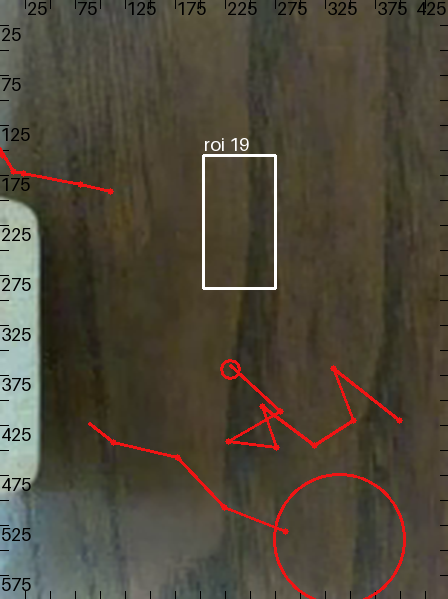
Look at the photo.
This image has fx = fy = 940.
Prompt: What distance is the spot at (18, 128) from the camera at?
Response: 0.107 m

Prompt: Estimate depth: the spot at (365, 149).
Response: 0.099 m

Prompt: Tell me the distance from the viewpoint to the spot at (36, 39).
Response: 0.107 m

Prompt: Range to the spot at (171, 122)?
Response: 0.104 m

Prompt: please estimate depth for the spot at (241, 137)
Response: 0.102 m

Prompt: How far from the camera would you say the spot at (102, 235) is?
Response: 0.106 m

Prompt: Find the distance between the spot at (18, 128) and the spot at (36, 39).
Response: 0.010 m

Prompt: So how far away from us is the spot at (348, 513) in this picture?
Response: 0.100 m

